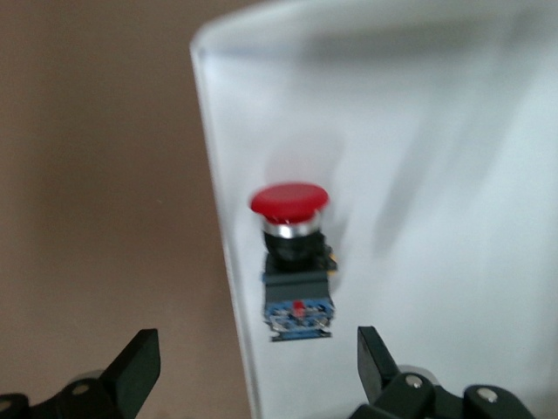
Q1. Locate the red button and estimate the distance from the camera (inches).
A1. <292, 262>, 10.0 inches

